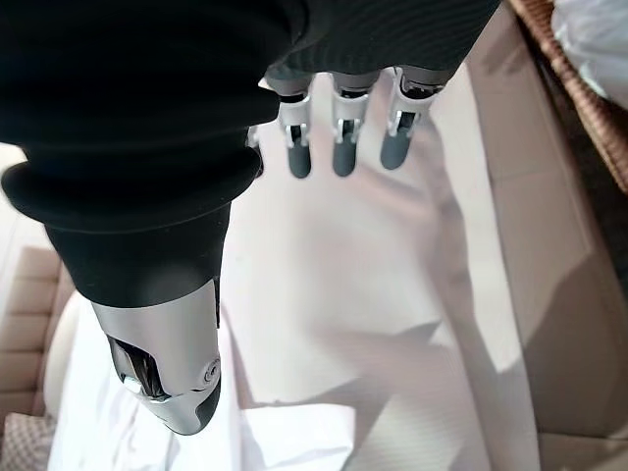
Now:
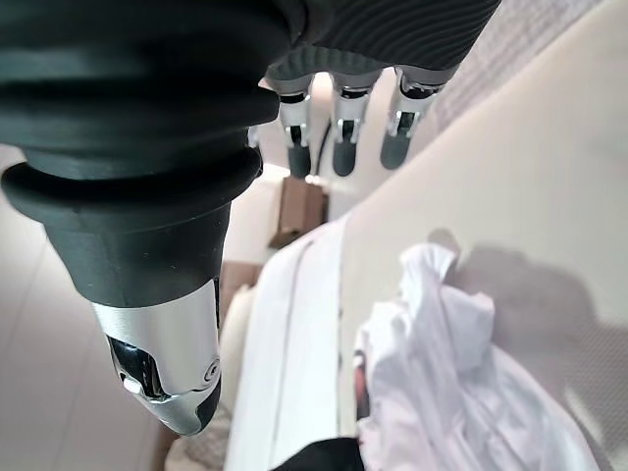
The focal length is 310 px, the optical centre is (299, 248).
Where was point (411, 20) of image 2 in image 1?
on the gripper
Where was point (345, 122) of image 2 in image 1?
on the gripper
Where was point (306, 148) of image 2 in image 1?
on the gripper
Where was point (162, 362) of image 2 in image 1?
on the gripper
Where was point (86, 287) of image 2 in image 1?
on the gripper
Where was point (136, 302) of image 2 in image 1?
on the gripper
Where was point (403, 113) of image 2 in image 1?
on the gripper
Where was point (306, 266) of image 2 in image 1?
hidden
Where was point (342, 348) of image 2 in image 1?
hidden
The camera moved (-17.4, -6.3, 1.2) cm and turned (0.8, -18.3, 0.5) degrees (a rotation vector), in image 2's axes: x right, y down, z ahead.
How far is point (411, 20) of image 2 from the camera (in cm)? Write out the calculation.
Match in image 1: it moves with the camera, so can't triangulate
Estimated depth ≈ 6.7 cm
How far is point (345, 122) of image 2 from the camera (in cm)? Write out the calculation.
Match in image 1: it moves with the camera, so can't triangulate
Estimated depth ≈ 16.1 cm
